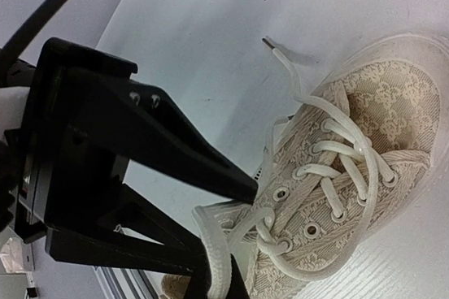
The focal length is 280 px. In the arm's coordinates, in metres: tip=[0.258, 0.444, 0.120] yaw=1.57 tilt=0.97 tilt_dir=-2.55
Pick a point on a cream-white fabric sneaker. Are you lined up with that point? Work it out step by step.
Cream-white fabric sneaker: at (381, 129)
Spot straight below the gripper: (277, 247)
Offset right in the picture ~ 0.051 m
Offset up in the picture ~ 0.059 m
Picture right, in the arm's axes = (cos(yaw), sin(yaw)) = (cos(1.57), sin(1.57)) = (0.001, 1.000)
Picture up, in the arm's axes = (-sin(yaw), cos(yaw)) = (-1.000, 0.001)
Move = offset right * picture right + offset up * picture up = 0.051 * (0.001, 1.000) + 0.059 * (-1.000, 0.001) = (-0.059, 0.051) m
Goal = tip + move = (0.258, 0.444) + (-0.059, 0.051) = (0.199, 0.495) m
Length of the move = sqrt((-0.059)**2 + 0.051**2) = 0.078 m
Lined up (within 0.02 m)? 0.078 >= 0.02, so no
